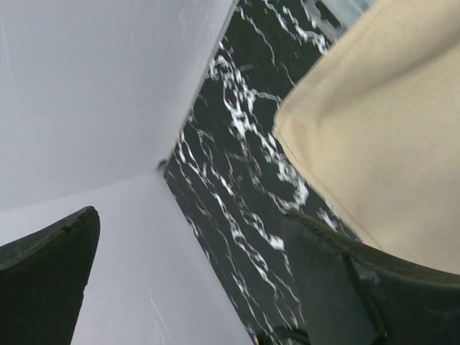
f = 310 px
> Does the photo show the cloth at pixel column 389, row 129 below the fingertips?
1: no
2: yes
1
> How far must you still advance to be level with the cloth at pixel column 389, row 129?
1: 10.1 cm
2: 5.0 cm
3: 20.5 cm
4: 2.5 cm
1
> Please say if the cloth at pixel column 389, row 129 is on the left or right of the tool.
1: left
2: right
2
